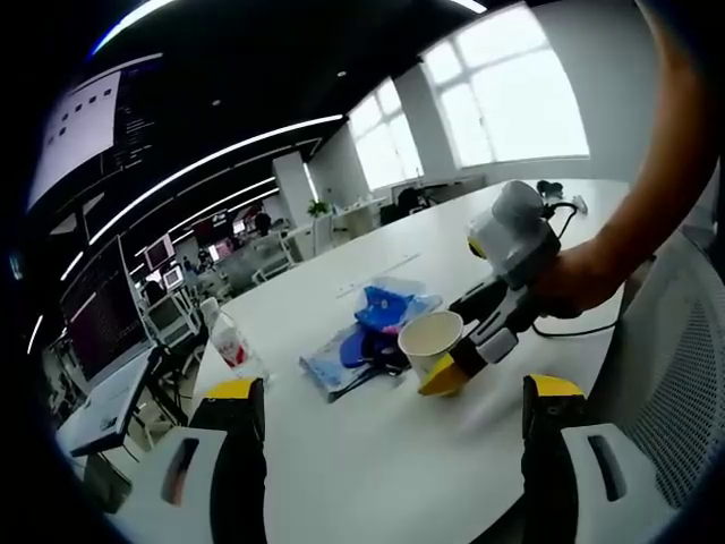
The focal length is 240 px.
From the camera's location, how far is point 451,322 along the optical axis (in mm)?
265

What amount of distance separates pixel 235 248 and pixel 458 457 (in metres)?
3.659

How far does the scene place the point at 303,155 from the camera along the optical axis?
5.550 meters

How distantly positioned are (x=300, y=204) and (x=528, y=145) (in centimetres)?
504.9

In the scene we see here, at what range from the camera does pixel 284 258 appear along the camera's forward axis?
298.7cm

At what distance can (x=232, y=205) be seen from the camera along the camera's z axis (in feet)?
16.489

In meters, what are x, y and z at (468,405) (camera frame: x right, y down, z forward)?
(0.090, 0.139, 0.230)

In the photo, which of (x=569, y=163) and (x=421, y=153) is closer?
(x=569, y=163)

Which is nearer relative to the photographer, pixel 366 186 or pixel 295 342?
pixel 295 342

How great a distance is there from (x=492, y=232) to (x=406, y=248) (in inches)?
25.23

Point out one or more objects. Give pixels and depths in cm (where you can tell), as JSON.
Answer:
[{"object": "grey mesh chair", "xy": [680, 374]}, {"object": "red label", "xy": [236, 356], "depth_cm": 31.5}, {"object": "packets", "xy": [380, 323], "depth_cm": 38.0}]

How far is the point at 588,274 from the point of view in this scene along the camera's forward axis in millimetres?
149

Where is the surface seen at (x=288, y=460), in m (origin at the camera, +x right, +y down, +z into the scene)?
(-0.120, 0.218, 0.211)

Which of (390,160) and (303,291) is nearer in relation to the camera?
(303,291)

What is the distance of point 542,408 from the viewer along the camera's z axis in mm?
72

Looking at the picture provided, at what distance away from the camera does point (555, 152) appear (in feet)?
5.504

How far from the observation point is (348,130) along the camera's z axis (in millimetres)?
4278

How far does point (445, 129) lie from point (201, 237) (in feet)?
11.822
